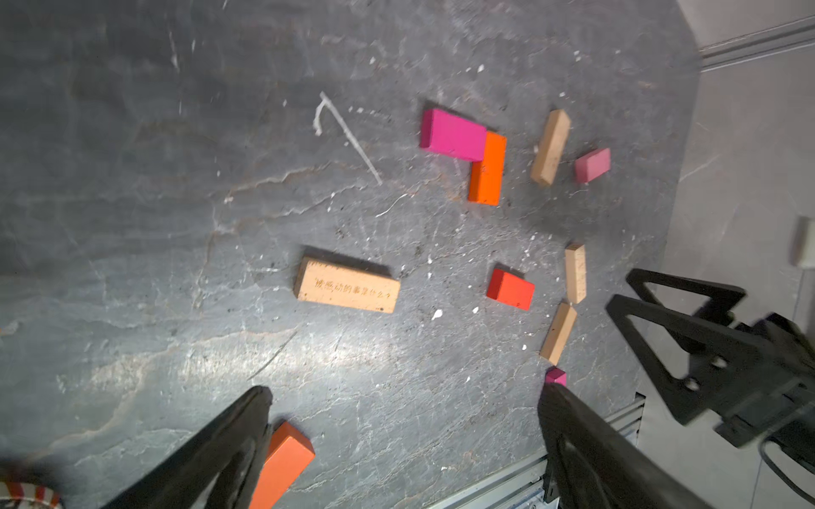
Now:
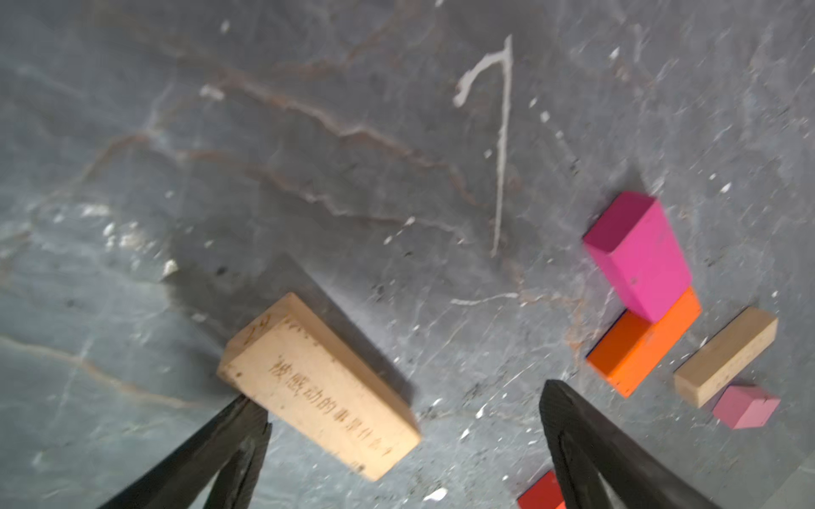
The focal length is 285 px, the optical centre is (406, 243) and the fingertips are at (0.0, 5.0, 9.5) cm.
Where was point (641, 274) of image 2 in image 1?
[453, 144]
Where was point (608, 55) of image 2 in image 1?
[370, 64]
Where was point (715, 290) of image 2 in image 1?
[518, 119]
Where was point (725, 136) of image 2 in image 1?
[459, 47]
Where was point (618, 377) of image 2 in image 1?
[483, 198]
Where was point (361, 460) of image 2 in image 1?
[378, 305]
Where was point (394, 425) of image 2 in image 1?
[382, 281]
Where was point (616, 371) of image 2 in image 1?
[480, 196]
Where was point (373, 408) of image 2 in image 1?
[367, 279]
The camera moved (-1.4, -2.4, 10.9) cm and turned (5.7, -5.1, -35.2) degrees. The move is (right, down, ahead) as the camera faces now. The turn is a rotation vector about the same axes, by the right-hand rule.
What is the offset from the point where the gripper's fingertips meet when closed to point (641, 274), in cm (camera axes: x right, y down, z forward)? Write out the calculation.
In image 1: (453, 144)
Lens distortion: small
Corrected for the turn = (453, 144) rotated by (-5.7, 5.1, 35.2) degrees = (517, 223)
Disparity in x = 517 − 641 = -124 px
Pixels from centre = 517 − 406 = 111 px
Depth = (focal length × move right − pixels from centre × move ahead) ÷ disparity = (285 × (-1.4) − 111 × 10.9) ÷ (-124) = (-399 − 1209.9) ÷ (-124) = -1608.9 ÷ (-124) = 13.0 cm
Right of the camera = (x − centre x) × depth ÷ focal length = (641 − 406) × 13.0 ÷ 285 = 10.7 cm
Down from the camera = (y − centre y) × depth ÷ focal length = (274 − 243) × 13.0 ÷ 285 = 1.4 cm
From the fingertips = (right, down, depth) − fingertips = (10.7, 1.4, 13.0) − (0.0, 5.0, 9.5) = (10.7, -3.6, 3.5) cm
Between the fingers? no
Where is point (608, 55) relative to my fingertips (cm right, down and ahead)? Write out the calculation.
In image 1: (370, 64)
Lens distortion: small, but non-square pixels can throw off triangulation
Depth by eye ≈ 10.3 cm
Right of the camera ≈ 7.3 cm
Down from the camera ≈ -6.4 cm
From the fingertips = (right, down, depth) − fingertips = (7.3, -6.4, 10.3) − (0.0, 5.0, 9.5) = (7.3, -11.4, 0.8) cm
Between the fingers? no
